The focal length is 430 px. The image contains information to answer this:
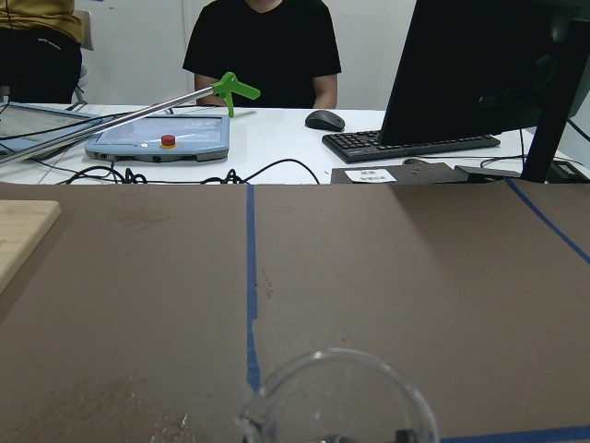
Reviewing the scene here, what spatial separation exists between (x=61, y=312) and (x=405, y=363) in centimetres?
30.8

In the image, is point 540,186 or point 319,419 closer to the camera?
point 319,419

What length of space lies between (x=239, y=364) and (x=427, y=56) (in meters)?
0.494

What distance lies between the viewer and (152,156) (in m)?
0.882

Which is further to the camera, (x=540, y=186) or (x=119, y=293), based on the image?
(x=540, y=186)

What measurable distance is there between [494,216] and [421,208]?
0.322 feet

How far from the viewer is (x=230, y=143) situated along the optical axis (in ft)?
3.328

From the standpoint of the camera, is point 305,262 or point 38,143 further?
point 38,143

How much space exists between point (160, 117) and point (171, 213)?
0.585 meters

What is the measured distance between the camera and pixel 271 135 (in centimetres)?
107.2

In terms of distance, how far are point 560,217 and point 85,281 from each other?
0.600 meters

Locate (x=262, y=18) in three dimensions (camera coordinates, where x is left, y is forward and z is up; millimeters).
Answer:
(110, 1382, 652)

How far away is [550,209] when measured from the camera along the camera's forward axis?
1.984 feet

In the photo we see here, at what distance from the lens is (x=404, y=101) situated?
0.643 m

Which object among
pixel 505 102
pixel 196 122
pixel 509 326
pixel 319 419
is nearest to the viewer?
pixel 319 419

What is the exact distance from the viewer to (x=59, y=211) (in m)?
0.514

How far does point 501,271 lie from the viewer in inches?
18.80

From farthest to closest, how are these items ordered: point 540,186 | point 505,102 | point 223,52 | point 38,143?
point 223,52
point 38,143
point 505,102
point 540,186

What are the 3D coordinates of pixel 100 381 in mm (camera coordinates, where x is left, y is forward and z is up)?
(151, 327, -124)

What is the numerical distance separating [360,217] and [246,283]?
0.644 ft

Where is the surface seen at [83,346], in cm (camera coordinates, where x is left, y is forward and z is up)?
(17.7, 35.5, -10.5)

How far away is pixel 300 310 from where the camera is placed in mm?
406

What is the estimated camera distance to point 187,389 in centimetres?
32.6
